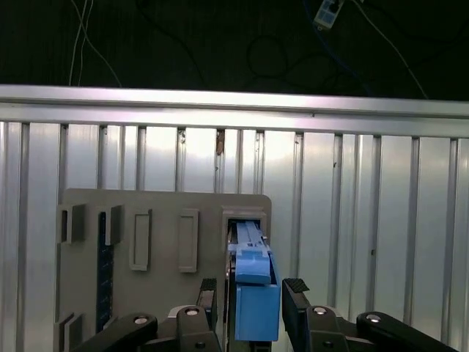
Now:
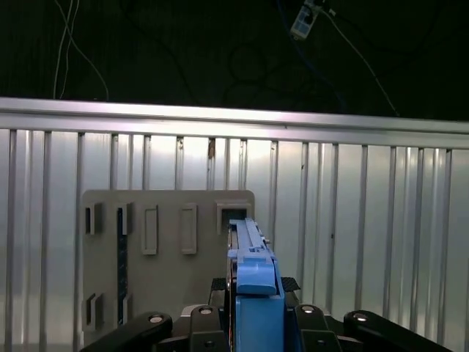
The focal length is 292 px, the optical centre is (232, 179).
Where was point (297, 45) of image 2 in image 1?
[321, 35]
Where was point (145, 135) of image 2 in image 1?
[139, 126]
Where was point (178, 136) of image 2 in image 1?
[179, 128]
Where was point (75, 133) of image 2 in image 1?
[57, 125]
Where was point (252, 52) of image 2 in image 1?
[272, 45]
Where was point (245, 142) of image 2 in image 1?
[262, 134]
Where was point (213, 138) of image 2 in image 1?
[222, 129]
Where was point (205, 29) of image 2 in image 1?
[222, 22]
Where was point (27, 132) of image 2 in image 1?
[2, 124]
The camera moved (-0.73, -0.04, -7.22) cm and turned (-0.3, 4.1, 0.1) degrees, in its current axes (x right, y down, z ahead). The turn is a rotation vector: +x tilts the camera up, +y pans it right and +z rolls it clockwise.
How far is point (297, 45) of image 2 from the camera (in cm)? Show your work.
In image 1: (321, 35)
Lens distortion: small
Without the rotation = (321, 35) rotated by (0.3, -4.1, -0.1) degrees = (299, 36)
Disparity in y = 36 - 45 = -9 px, too small to triangulate
Depth ≈ 121.8 cm
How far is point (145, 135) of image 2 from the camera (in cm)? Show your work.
In image 1: (139, 126)
Lens distortion: small
Without the rotation = (139, 126) rotated by (0.3, -4.1, -0.1) degrees = (115, 123)
Disparity in x = 115 - 145 = -30 px
Pixels from centre = 115 - 232 = -117 px
Depth = (focal length * move right - pixels from centre * move ahead) / disparity = (292 * (-0.73) - (-117) * (-7.22)) / (-30) = (-213.16 - 844.74) / (-30) = -1057.9 / (-30) = 35.3 cm
